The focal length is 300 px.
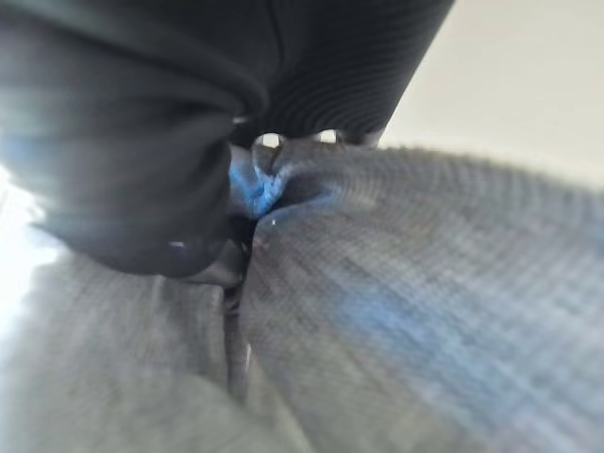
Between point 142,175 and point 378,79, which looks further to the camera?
point 378,79

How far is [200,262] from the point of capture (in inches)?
3.45

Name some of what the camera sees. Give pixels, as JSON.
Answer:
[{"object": "bunched fabric", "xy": [397, 284]}]

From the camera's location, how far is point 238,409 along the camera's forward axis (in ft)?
0.230

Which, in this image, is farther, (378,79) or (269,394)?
(378,79)

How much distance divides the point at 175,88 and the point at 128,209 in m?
0.030

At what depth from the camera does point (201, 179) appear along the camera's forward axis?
0.070 m

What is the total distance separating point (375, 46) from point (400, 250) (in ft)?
0.196

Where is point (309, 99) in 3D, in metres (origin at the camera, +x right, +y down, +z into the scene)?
(0.007, -0.045, 0.094)

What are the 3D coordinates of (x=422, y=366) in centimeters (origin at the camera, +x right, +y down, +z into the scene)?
(2.9, 2.7, 6.4)

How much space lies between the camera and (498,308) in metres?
0.064

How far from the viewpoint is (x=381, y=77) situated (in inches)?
3.81

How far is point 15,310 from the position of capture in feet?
0.224

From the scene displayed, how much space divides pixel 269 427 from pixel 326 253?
0.143ft

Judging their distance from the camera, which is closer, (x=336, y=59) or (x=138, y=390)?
(x=138, y=390)

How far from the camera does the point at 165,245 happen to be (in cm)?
8.0

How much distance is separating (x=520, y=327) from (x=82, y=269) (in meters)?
0.103

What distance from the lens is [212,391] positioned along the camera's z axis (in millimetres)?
71
